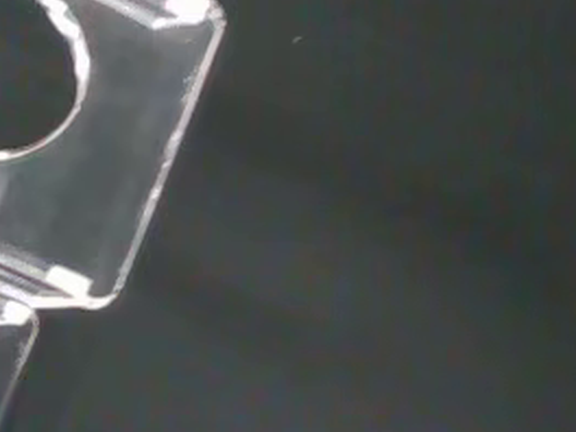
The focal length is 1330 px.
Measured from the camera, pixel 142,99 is 25.3 centimetres away.
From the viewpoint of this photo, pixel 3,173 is 24.0 centimetres away.
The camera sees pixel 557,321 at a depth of 51.6 centimetres.
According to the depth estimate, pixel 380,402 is 46.8 centimetres from the camera.
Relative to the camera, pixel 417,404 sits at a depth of 47.4 centimetres.
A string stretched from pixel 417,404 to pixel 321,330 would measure 4.4 centimetres.
